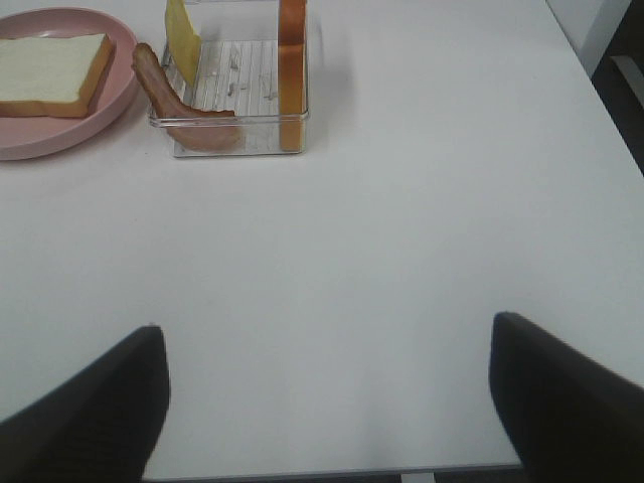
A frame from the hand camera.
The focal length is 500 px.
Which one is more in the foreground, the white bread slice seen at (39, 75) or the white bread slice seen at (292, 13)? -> The white bread slice seen at (292, 13).
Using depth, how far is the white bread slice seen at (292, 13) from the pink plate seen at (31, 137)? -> Approximately 27.1cm.
